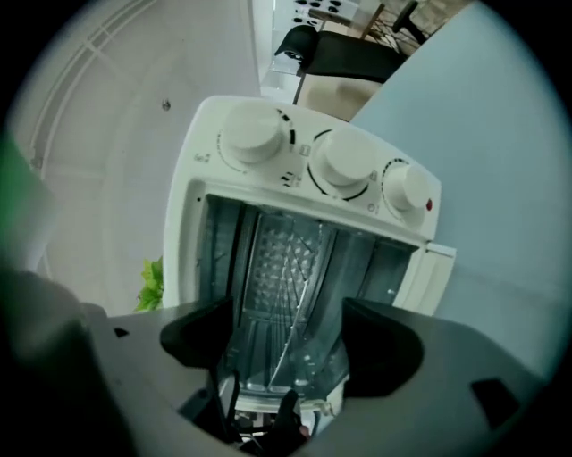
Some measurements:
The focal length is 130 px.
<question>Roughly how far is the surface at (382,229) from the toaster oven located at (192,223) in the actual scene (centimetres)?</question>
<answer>around 15.1 centimetres</answer>
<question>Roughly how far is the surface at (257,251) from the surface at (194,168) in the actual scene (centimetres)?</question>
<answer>around 28.3 centimetres</answer>
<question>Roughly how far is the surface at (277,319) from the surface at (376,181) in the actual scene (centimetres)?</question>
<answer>around 41.9 centimetres</answer>
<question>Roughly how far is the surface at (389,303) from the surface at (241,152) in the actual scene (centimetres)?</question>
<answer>around 22.8 centimetres</answer>
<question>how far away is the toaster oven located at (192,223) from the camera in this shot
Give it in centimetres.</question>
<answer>around 8.9 centimetres</answer>
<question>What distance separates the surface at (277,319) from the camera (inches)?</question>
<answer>around 14.3 inches</answer>
